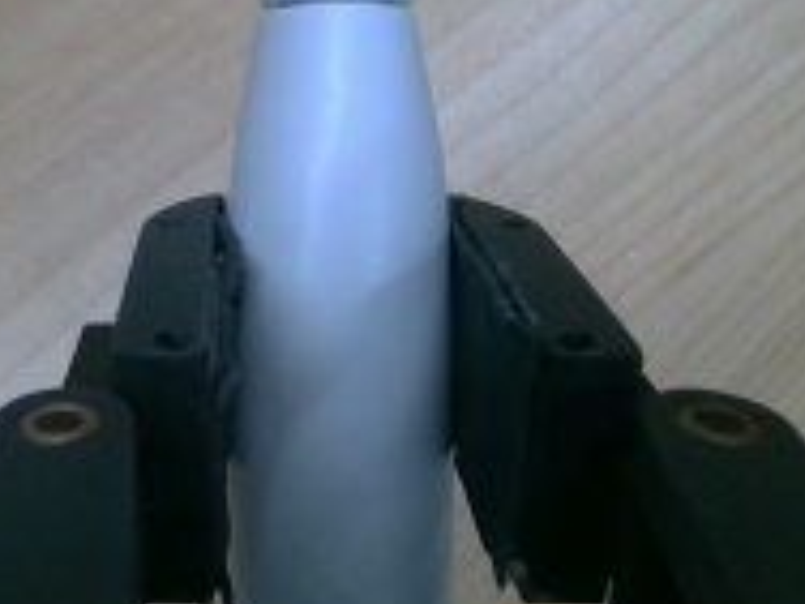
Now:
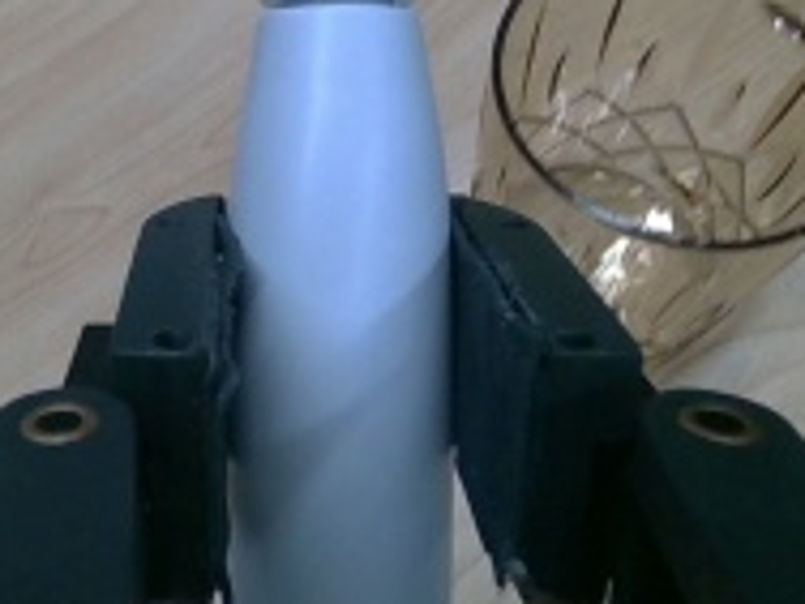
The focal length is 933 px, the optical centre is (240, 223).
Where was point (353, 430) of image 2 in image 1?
moved
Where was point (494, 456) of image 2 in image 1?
on the gripper
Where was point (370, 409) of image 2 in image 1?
moved
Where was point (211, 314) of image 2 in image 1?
on the gripper
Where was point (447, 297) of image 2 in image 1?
on the gripper
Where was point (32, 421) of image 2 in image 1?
on the gripper
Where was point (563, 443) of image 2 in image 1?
on the gripper
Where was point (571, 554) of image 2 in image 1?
on the gripper
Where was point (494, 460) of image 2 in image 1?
on the gripper
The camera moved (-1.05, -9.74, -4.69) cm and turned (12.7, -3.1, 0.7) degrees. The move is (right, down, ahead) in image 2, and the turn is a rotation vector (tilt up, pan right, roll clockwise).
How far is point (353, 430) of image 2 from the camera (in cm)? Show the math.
In image 1: it moved, so can't triangulate
Estimated depth ≈ 9.1 cm
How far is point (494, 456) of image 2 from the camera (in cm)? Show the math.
In image 1: it moves with the camera, so can't triangulate
Estimated depth ≈ 8.4 cm
